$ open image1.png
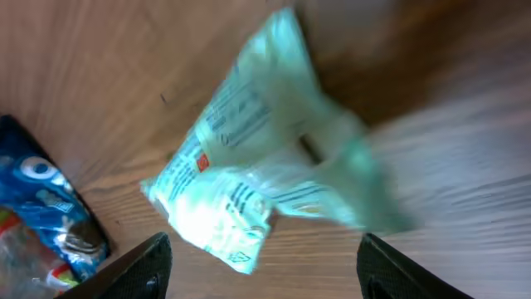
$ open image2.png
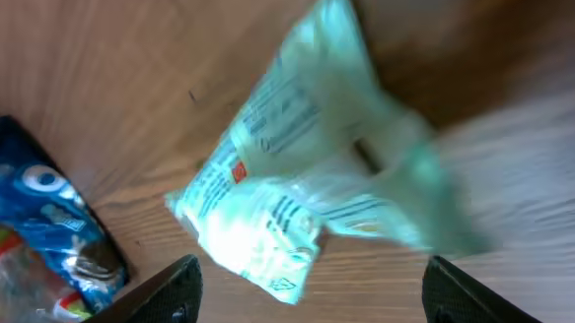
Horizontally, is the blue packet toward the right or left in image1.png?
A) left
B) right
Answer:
A) left
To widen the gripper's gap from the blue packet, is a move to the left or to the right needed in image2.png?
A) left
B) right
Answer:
B) right
